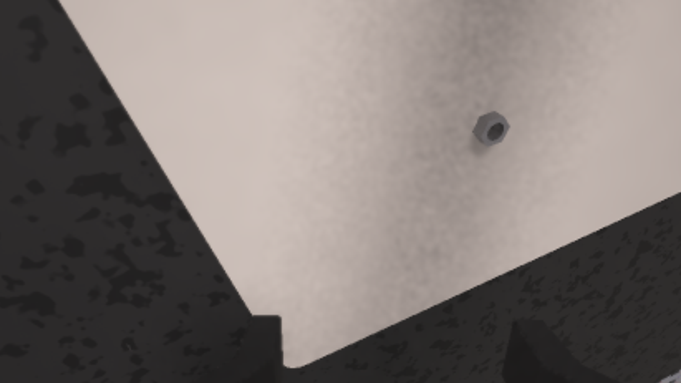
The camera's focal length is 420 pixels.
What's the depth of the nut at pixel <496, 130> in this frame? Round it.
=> Roughly 0.20m from the viewpoint.
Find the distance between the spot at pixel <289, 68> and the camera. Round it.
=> About 0.15m from the camera.
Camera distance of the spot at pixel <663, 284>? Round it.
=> Close to 0.35m.
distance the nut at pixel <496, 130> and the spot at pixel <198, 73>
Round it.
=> About 0.13m apart.
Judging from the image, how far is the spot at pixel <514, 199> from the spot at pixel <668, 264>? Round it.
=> Roughly 0.20m.
